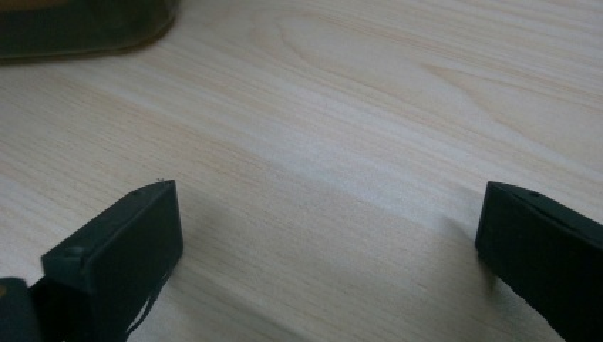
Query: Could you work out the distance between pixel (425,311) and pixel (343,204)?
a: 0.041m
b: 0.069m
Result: a
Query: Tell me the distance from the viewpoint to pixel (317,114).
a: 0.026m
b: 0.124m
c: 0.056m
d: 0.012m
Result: b
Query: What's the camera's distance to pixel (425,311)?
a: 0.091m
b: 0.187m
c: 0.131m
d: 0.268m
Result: a
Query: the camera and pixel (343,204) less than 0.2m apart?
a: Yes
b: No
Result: a
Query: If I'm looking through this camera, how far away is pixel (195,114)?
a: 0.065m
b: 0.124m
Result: b
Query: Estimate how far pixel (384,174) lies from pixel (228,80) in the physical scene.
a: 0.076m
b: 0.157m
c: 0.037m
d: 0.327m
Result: a
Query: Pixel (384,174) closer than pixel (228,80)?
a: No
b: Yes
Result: b
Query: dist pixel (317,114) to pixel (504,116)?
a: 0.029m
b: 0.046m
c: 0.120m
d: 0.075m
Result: d
